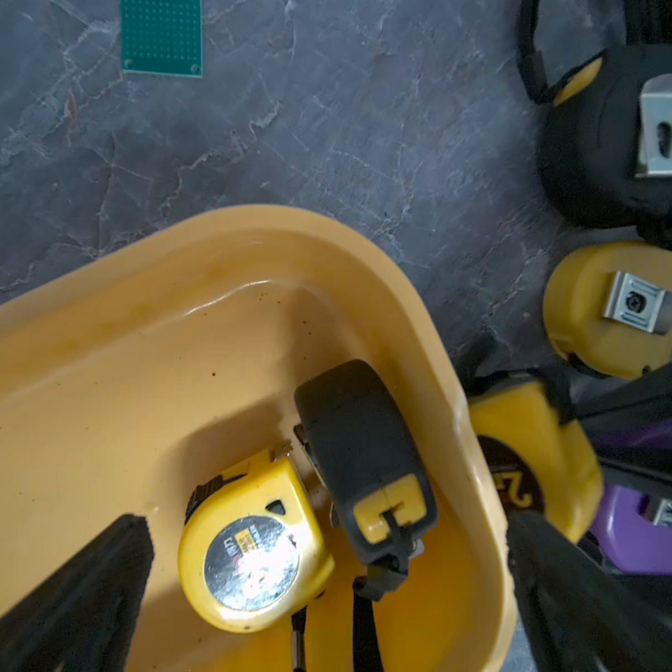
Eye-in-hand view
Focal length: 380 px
Lateral offset direction of the tape measure seen at <541, 429> relative to the TCP: left or right?
A: left
B: right
B
Please tell me the depth of the tape measure seen at <541, 429> as seen from the camera.
A: 2.2 cm
B: 13.4 cm
C: 4.1 cm
D: 7.4 cm
B
